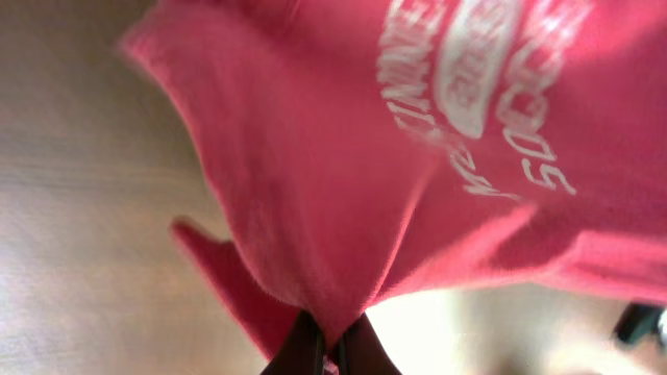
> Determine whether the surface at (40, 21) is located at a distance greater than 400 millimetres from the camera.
no
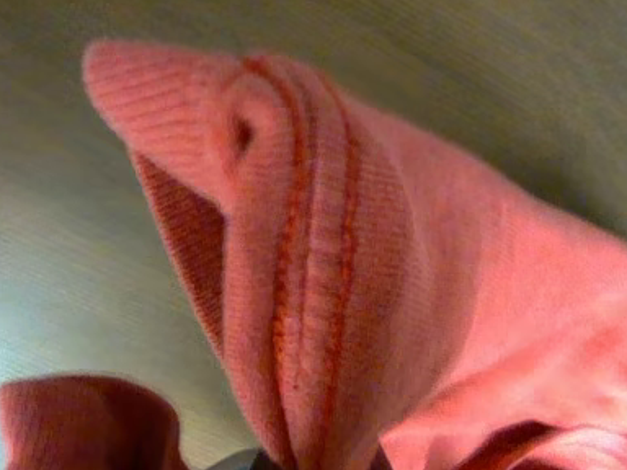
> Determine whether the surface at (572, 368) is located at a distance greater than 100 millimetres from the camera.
yes
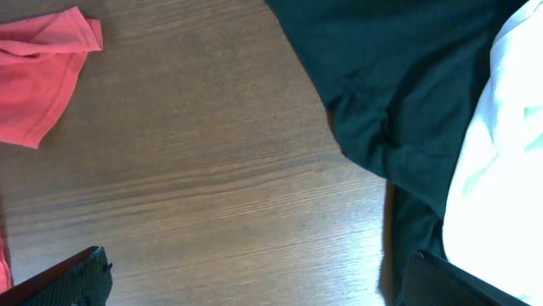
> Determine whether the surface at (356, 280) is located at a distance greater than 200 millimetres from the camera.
yes
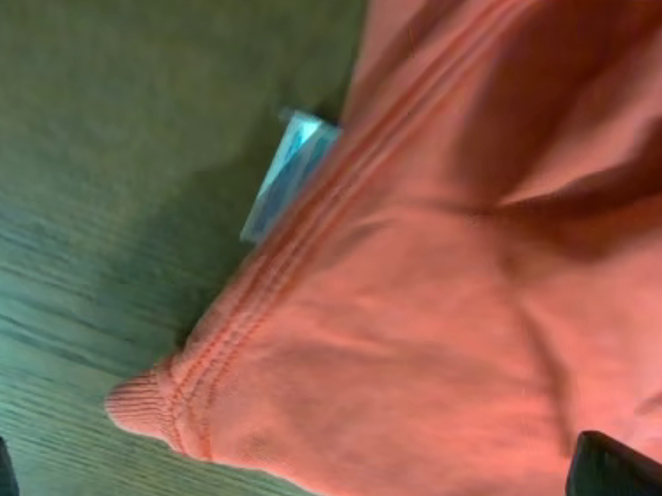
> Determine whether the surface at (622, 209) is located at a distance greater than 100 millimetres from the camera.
yes
